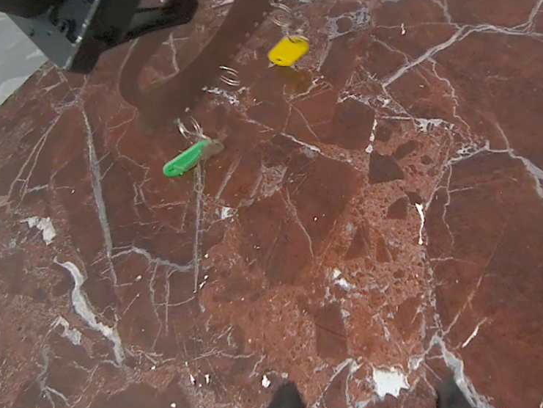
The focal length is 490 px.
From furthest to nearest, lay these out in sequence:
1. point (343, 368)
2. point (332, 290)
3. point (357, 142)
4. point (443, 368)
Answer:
point (357, 142), point (332, 290), point (343, 368), point (443, 368)

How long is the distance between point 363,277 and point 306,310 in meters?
0.042

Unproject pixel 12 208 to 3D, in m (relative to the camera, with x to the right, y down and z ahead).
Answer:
(-0.238, -0.002, 0.529)

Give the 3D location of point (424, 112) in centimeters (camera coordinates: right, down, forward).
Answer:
(11.5, -6.4, 35.2)

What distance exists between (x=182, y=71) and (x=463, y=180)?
308mm

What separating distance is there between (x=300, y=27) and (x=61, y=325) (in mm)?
301

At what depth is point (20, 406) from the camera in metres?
0.416

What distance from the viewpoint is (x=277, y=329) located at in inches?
13.36

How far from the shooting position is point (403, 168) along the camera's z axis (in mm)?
341

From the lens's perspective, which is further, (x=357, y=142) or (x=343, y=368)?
(x=357, y=142)

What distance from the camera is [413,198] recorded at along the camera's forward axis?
1.077ft

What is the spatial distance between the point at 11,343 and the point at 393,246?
311 millimetres

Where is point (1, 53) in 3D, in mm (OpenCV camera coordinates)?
(-329, -181, 670)

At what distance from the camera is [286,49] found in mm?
450

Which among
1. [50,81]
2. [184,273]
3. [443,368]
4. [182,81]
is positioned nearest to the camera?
[443,368]

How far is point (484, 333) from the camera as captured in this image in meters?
0.274

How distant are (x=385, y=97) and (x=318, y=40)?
100mm

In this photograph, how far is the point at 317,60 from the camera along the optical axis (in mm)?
427

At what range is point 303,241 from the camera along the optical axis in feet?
1.171

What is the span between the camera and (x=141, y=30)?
302 mm

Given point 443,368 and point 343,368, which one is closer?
point 443,368

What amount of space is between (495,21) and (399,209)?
0.543 feet

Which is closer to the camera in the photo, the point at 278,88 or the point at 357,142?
the point at 357,142
